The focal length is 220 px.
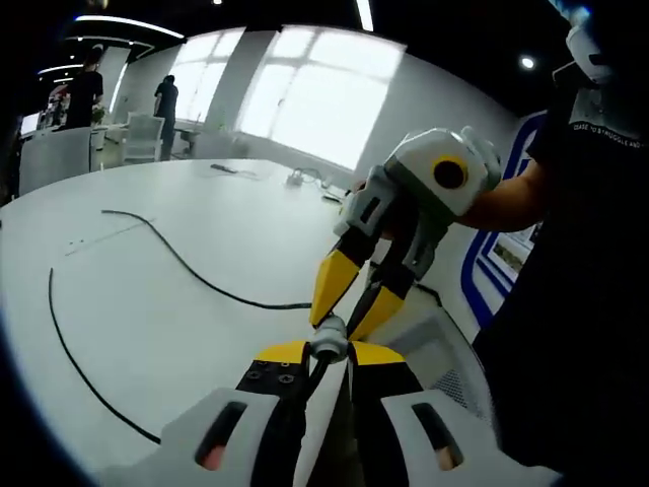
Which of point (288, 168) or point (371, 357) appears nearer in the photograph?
point (371, 357)

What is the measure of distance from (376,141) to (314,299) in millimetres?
2295

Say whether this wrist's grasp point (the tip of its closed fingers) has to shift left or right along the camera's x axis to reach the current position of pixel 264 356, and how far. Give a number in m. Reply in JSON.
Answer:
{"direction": "left", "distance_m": 0.034}

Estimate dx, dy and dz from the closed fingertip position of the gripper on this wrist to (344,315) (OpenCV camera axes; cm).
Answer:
(2.9, 8.5, 31.5)

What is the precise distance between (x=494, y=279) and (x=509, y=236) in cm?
39.2

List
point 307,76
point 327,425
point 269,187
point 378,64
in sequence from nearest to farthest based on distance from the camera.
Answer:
point 327,425 < point 269,187 < point 378,64 < point 307,76

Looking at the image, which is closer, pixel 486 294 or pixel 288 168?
pixel 486 294

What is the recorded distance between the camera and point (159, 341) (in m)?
0.210

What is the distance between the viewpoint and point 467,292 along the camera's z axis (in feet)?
5.838

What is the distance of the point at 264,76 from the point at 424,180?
3171mm

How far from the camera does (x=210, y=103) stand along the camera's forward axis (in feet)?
8.003

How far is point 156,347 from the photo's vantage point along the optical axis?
0.199 meters

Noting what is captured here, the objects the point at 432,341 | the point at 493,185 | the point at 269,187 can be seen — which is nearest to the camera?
the point at 493,185

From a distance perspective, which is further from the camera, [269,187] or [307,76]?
[307,76]

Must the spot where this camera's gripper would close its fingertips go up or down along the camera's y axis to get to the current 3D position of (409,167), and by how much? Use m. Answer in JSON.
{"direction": "up", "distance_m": 0.118}

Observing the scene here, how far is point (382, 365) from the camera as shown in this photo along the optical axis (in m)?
0.081

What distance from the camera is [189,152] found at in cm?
249.3

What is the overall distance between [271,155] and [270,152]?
1.78 inches

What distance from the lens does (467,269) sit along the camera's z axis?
1909 millimetres

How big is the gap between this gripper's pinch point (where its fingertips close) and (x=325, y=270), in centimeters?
4.9

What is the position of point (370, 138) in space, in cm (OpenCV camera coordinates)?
(45.1, -115.1, 206.5)

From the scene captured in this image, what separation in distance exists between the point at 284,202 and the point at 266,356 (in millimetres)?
924

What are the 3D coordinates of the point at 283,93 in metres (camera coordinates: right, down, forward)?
(-0.570, -1.927, 2.182)

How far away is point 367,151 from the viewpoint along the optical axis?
6.961 feet

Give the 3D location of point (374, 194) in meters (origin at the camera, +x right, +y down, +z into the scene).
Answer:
(0.036, -0.040, 0.161)

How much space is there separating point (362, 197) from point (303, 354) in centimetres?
11.6

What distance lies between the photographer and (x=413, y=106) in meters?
1.789
